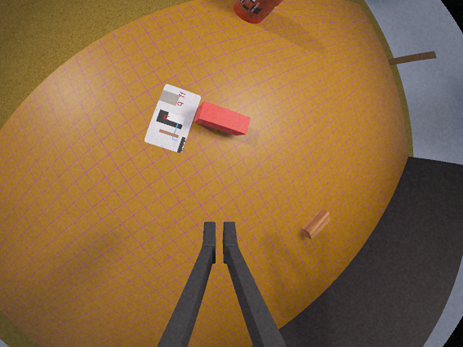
how much further does the gripper need to advance to be level with the card at pixel (172, 118)
(1) 5.7 centimetres
(2) 9.3 centimetres
(3) 3.5 centimetres
(4) 15.2 centimetres
Answer: 4
In the wrist-mounted camera's picture, how far above or below the tool's aim does the card at pixel (172, 118) appear?
(1) down: 4.7 centimetres
(2) up: 4.7 centimetres
Answer: 2
Which one, up or down in the camera frame, makes the tool point straight at the block at pixel (222, 119)?
(1) down
(2) up
Answer: 2
30 centimetres forward along the gripper axis — would that still leave it short of the block at pixel (222, 119)?
(1) No
(2) Yes
Answer: 1
Where does the point at (252, 264) lie vertically with respect to the gripper's line of approach, according to the wrist camera?
(1) down: 20.8 centimetres
(2) up: 20.8 centimetres
Answer: 1
Which way should the end effector shift to line up with the point at (230, 152), left or right?
(1) right
(2) left
Answer: 1
